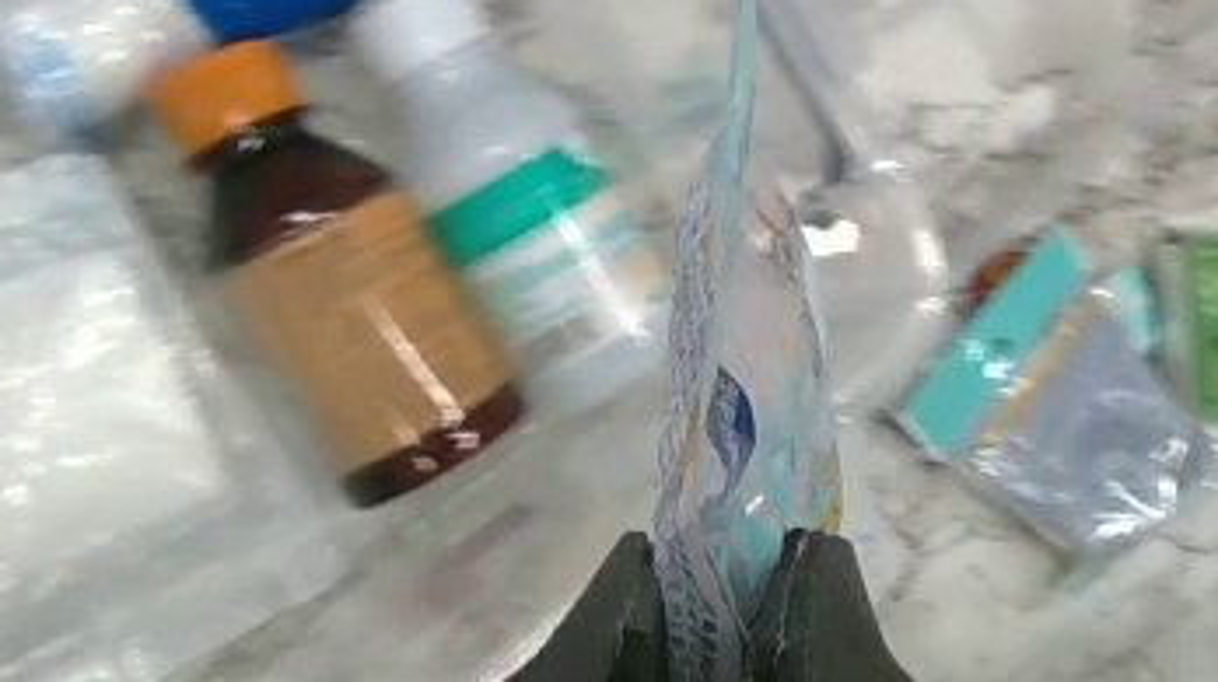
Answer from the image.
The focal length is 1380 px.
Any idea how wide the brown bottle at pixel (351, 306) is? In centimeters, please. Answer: ~4.2 cm
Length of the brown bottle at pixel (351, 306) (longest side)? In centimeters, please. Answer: ~9.8 cm
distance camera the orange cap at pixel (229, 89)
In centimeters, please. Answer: ~28.1 cm
